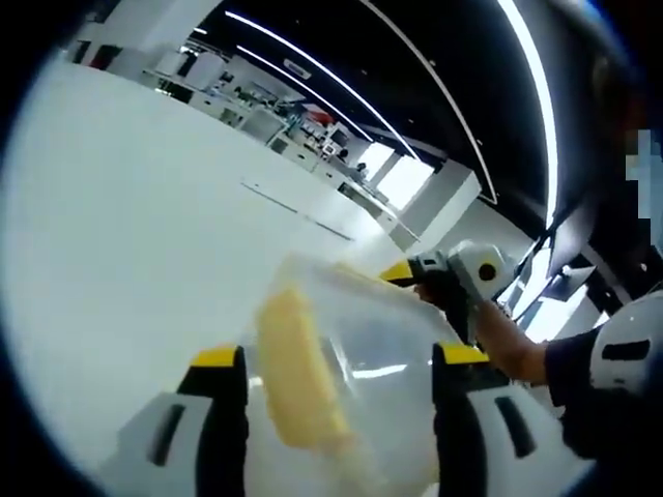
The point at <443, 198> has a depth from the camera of 161.4in.
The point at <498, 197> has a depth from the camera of 148.3in.
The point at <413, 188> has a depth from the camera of 213.3in.
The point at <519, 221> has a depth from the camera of 145.9in.
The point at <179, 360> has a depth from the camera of 3.6in.
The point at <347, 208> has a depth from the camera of 36.1in.
